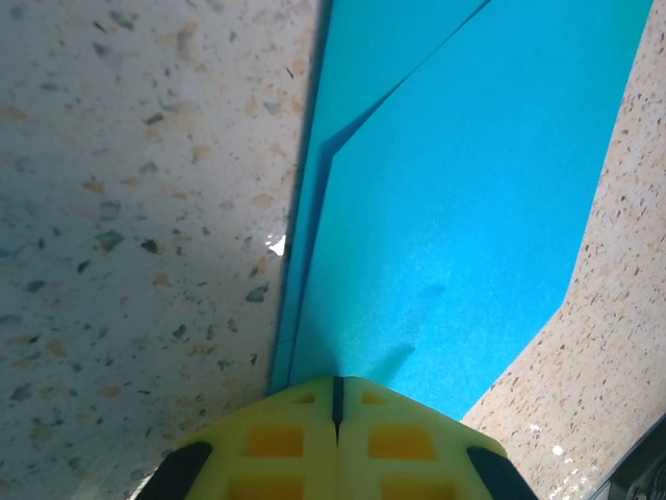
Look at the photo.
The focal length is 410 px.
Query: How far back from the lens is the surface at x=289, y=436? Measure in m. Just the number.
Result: 0.07
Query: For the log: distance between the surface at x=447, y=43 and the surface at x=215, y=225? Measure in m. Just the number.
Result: 0.06
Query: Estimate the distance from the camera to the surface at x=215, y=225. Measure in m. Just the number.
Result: 0.07
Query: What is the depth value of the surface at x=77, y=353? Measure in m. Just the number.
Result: 0.06
